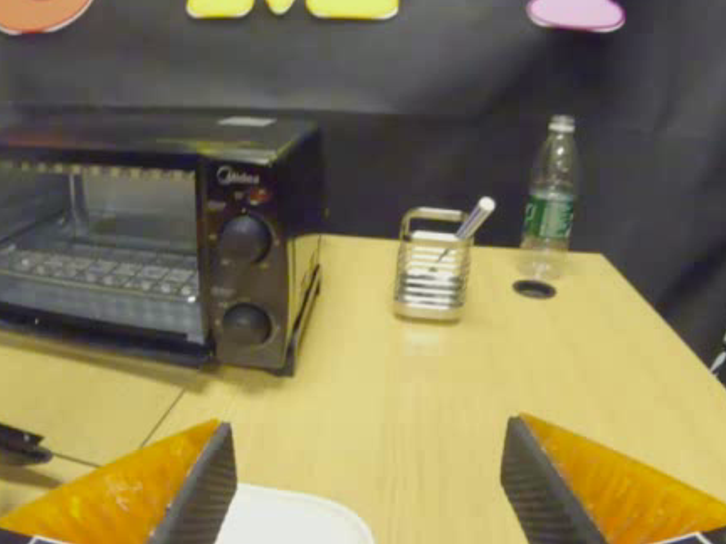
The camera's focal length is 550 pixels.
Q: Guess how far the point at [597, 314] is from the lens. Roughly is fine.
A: Approximately 54 cm.
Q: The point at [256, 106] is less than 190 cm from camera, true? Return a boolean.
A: true
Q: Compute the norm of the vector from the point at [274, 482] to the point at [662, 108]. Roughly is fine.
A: Somewhere around 84 cm.
